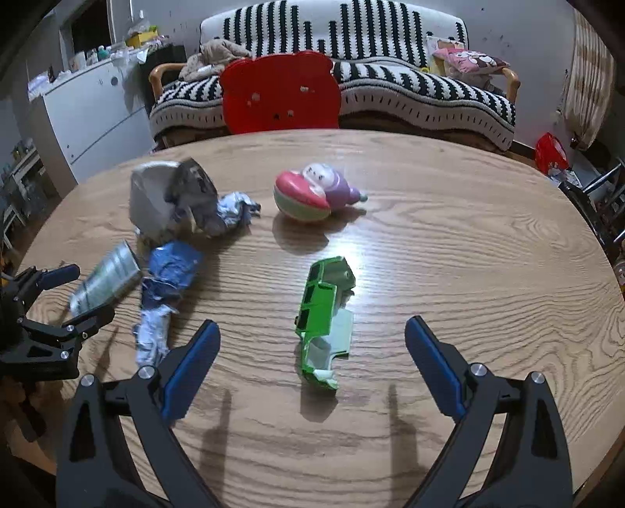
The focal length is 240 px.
Question: I need the actual distance from the spot at [398, 440] to the green toy car located at [324, 313], not the on-screen one.
Answer: 0.093 m

Question: How far away does the green toy car located at [324, 313] sit from the point where this was shot?
Answer: 0.126 m

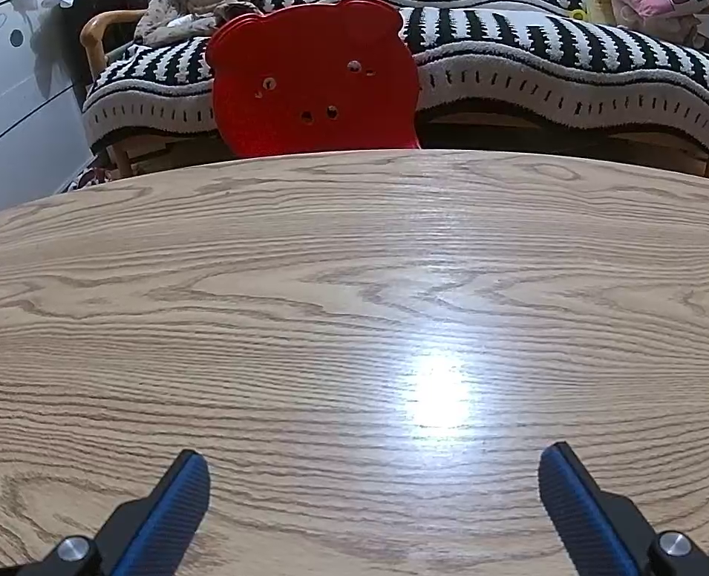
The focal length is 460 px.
Question: I need the actual distance from the spot at [269, 26] to the spot at [613, 531], not the on-screen one.
Answer: 0.758 m

Question: How far away does the spot at [221, 48] sit from the point where this was shot?
Answer: 0.620 m

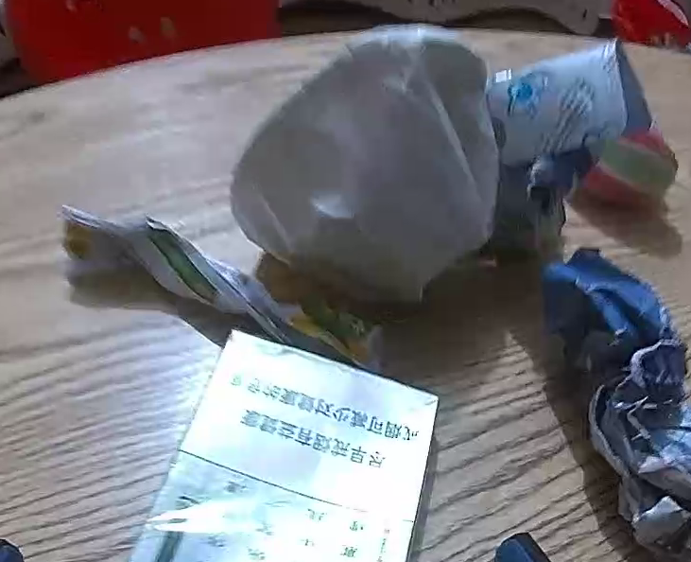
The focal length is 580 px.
Question: I need the actual distance from the spot at [453, 54] to the spot at [190, 539], not the on-screen one.
Answer: 0.137 m

Question: How far away does the spot at [267, 26] sit from the point where this was shot?
Answer: 0.677 m

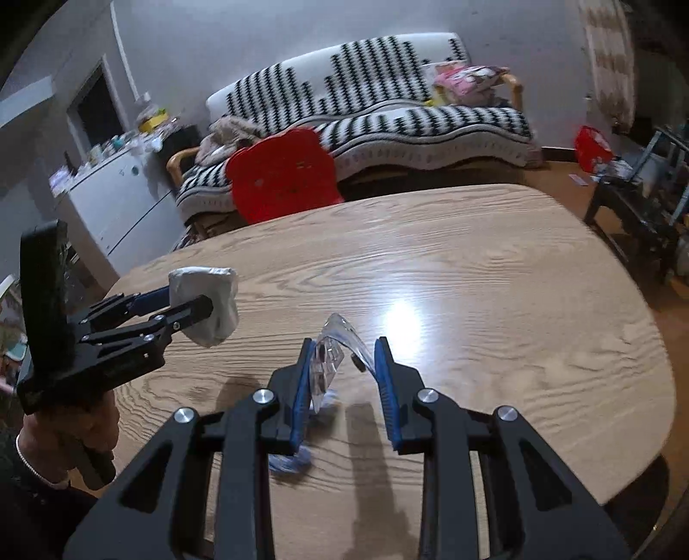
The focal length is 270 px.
Question: I need the actual distance from the spot at [315, 214] to the spot at [400, 141], not the on-screen one.
Answer: 0.587 m

Question: How far away does the spot at [140, 223] sit from the point where this was shot?
Answer: 1.263 m

